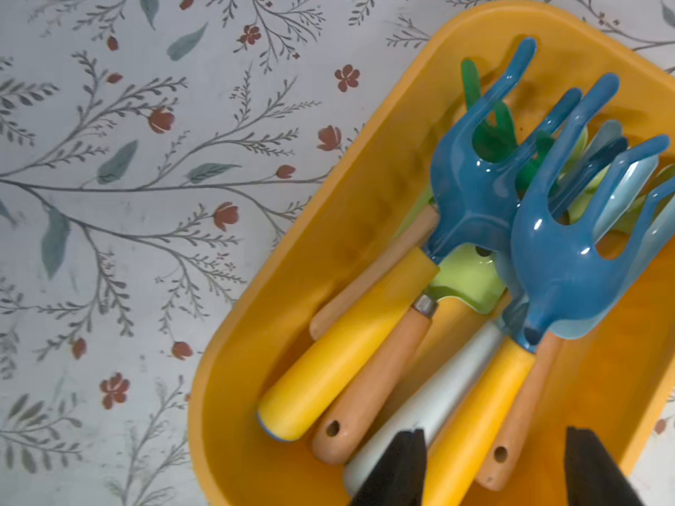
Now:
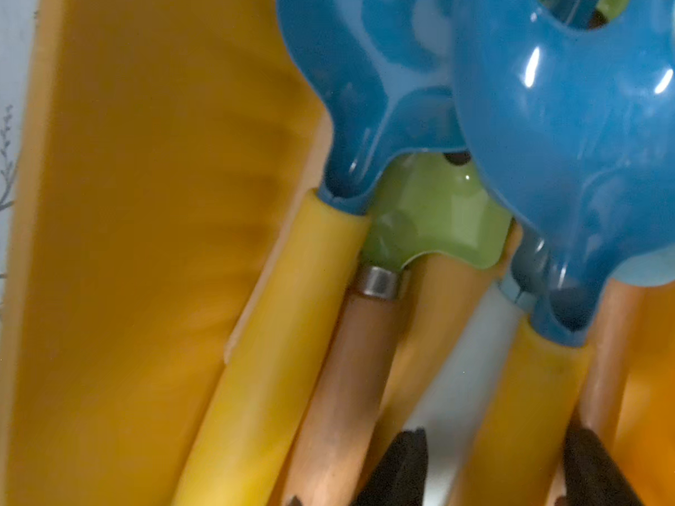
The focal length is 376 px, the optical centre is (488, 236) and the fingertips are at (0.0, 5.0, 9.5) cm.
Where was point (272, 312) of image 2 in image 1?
[372, 303]
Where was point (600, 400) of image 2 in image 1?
[529, 398]
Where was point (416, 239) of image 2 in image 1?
[449, 287]
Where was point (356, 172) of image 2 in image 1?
[438, 244]
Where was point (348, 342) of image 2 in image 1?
[399, 333]
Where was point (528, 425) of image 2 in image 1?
[499, 388]
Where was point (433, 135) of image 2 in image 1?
[476, 239]
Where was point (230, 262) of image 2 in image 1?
[336, 269]
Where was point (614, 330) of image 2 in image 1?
[543, 361]
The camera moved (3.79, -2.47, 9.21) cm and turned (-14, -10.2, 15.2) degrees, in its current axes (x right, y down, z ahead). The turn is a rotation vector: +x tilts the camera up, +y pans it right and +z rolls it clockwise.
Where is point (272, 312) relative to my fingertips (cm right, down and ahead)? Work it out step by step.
In image 1: (372, 303)
Lens distortion: small
Corrected for the turn = (372, 303) rotated by (14, 10.2, -15.2) degrees = (452, 228)
Shift in x = 452 - 272 = 180 px
Pixels from centre = 452 - 488 = -36 px
Depth = (focal length · move right - pixels from centre · move ahead) / shift = (376 · 3.79 - (-36) · 9.21) / 180 = (1425.04 - (-331.56)) / 180 = 1756.6 / 180 = 9.8 cm
Right of the camera ≈ -5.6 cm
Down from the camera ≈ 1.8 cm
From the fingertips = (right, down, depth) - fingertips = (-5.6, 1.8, 9.8) - (0.0, 5.0, 9.5) = (-5.6, -3.2, 0.3) cm
Would closing now pinch that exact spot? no
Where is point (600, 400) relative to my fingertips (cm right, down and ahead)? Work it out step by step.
In image 1: (529, 398)
Lens distortion: small
Corrected for the turn = (529, 398) rotated by (14, 10.2, -15.2) degrees = (622, 279)
Shift in y = 279 - 400 = -121 px
Pixels from centre = 279 - 236 = 43 px
Depth = (focal length · move down - pixels from centre · move ahead) / shift = (376 · (-2.47) - 43 · 9.21) / (-121) = (-928.72 - 396.03) / (-121) = -1324.75 / (-121) = 10.9 cm
Right of the camera ≈ 3.3 cm
Down from the camera ≈ 4.5 cm
From the fingertips = (right, down, depth) - fingertips = (3.3, 4.5, 10.9) - (0.0, 5.0, 9.5) = (3.3, -0.5, 1.4) cm
Would closing now pinch that exact spot? maybe
